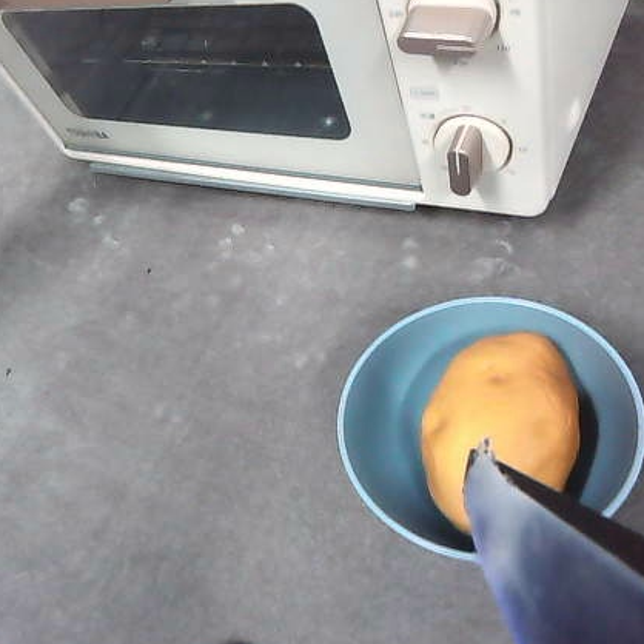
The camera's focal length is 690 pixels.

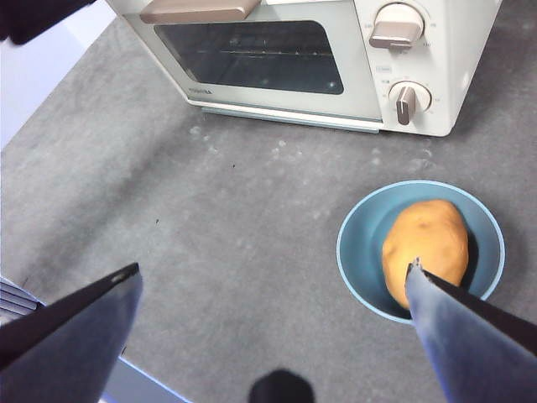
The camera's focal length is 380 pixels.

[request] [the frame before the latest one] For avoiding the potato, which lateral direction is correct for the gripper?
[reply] Left
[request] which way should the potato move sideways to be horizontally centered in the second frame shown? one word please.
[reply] Left
